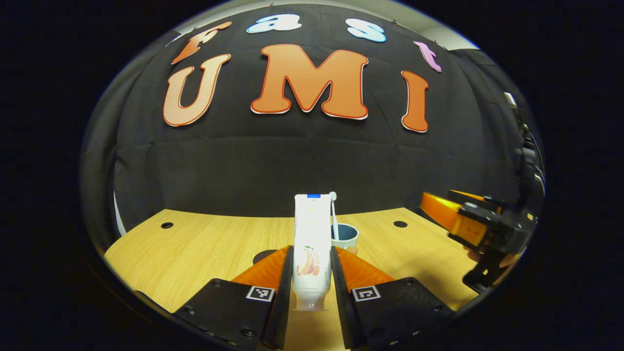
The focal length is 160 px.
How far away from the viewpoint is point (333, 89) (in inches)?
16.32

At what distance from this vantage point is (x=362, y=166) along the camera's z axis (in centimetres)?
53.8

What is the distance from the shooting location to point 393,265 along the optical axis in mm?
292

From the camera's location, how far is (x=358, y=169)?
1.768 ft

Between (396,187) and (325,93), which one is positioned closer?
(325,93)

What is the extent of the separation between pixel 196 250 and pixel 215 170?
30.1cm

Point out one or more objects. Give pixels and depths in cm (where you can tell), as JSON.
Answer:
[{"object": "dark coaster", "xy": [263, 255]}, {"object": "white toothbrush", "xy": [335, 229]}, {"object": "white toothpaste tube", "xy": [311, 233], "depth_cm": 13.4}, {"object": "wooden desktop", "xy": [194, 248], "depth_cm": 30.1}]

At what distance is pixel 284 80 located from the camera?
382mm

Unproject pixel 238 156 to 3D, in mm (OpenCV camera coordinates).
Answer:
(-233, -87, 455)

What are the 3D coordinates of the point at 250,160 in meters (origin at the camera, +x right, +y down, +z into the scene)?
(-0.193, -0.074, 0.466)

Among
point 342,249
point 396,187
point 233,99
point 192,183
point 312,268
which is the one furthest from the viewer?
point 396,187

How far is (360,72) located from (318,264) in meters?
0.610

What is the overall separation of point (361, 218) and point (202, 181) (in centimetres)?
61.6

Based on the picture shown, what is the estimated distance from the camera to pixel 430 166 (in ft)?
1.955

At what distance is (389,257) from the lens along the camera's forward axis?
1.069 feet

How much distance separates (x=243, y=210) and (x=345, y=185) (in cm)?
38.7

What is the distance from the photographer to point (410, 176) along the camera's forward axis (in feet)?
1.945

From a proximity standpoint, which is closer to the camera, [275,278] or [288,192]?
[275,278]
